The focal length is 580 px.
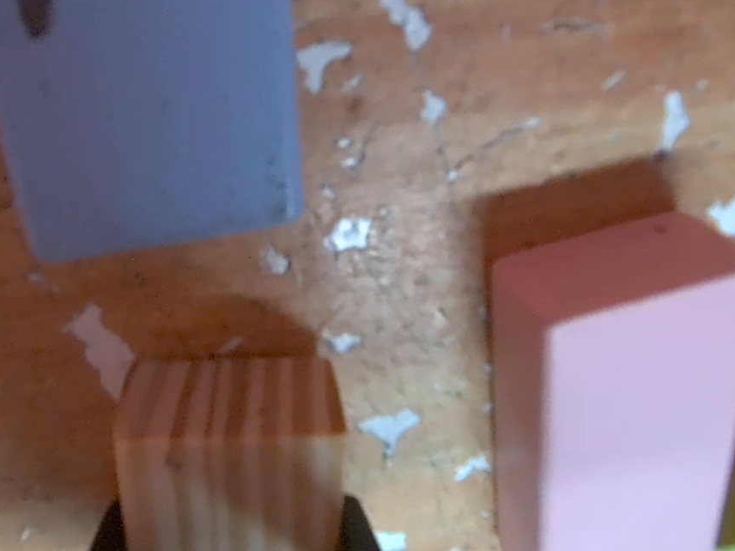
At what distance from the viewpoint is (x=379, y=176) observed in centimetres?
7.6

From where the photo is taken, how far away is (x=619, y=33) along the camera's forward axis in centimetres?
7.7

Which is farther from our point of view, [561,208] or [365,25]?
[561,208]

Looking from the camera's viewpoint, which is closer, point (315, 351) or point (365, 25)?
point (365, 25)

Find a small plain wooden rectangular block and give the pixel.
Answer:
[231, 411]

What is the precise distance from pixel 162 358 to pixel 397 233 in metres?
0.04

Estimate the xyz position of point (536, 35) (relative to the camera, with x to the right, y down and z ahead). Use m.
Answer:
(0.020, -0.028, 0.074)

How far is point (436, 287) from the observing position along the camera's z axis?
88 millimetres

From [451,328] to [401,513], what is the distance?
36 mm

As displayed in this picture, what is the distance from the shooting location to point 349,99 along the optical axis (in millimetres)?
70

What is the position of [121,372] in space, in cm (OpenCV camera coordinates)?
(-3.5, 1.3, 7.8)

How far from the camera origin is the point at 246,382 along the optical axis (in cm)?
7.9

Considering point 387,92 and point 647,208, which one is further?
point 647,208

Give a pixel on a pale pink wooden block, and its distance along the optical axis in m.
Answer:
[628,420], 0.090 m

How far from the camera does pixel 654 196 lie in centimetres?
9.1

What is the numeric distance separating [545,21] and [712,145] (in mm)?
32

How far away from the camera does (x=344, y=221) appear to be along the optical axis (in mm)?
78

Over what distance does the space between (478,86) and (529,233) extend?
0.075 ft

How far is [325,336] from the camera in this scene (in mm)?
86
